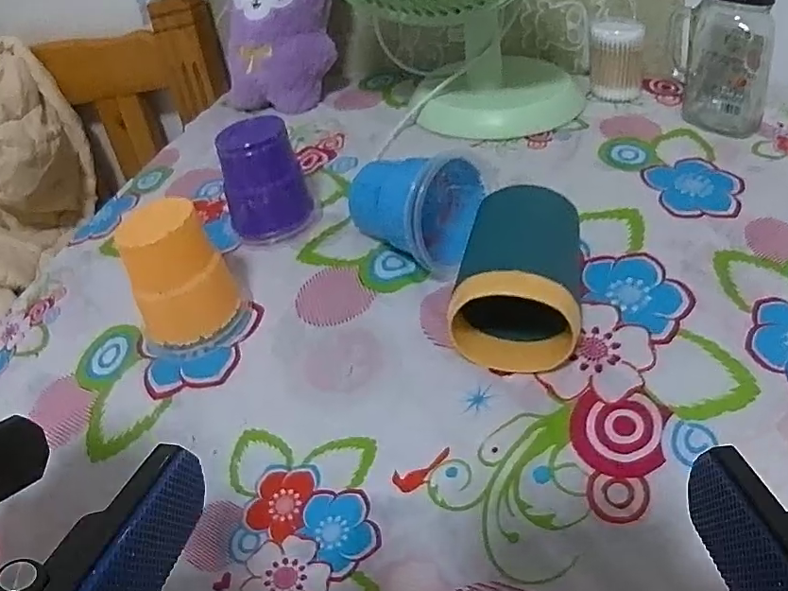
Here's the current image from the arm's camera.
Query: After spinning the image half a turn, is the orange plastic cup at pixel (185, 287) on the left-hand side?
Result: no
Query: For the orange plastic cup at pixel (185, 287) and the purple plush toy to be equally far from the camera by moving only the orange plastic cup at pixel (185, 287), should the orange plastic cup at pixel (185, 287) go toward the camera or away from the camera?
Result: away from the camera
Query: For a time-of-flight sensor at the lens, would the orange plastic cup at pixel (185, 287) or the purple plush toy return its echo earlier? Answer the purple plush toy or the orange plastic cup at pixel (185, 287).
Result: the orange plastic cup
